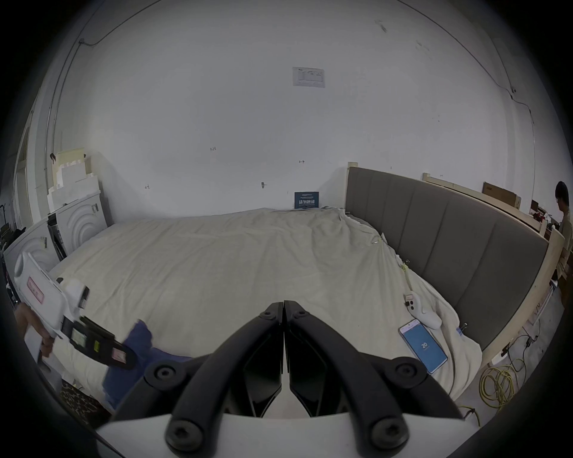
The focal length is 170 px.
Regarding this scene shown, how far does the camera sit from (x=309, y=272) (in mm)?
522

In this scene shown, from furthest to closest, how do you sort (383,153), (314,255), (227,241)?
(383,153), (227,241), (314,255)

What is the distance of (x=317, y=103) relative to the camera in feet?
3.081

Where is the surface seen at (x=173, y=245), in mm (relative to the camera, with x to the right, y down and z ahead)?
(-541, 76, 696)

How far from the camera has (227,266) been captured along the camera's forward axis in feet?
1.843

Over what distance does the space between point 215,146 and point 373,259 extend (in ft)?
3.754

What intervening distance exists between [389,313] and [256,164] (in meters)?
1.096

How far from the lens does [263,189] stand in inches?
45.72

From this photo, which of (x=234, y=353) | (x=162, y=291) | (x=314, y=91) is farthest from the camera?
(x=314, y=91)

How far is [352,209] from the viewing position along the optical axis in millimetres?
987

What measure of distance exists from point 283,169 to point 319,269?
81.0 cm

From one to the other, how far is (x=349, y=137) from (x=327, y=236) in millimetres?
802

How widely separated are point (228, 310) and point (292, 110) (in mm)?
1166

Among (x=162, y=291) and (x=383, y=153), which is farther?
(x=383, y=153)

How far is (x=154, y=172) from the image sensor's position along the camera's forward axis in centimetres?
101.9

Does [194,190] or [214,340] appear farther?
[194,190]

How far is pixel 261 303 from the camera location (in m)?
0.420

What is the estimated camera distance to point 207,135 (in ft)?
3.188

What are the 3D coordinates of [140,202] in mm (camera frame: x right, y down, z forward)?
(-1256, -234, 1093)

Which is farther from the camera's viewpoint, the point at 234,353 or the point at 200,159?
the point at 200,159

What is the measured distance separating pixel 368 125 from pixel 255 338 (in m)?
1.387

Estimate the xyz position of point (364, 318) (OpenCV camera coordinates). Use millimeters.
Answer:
(191, 217, 352)

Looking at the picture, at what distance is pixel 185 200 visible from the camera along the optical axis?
1.133m
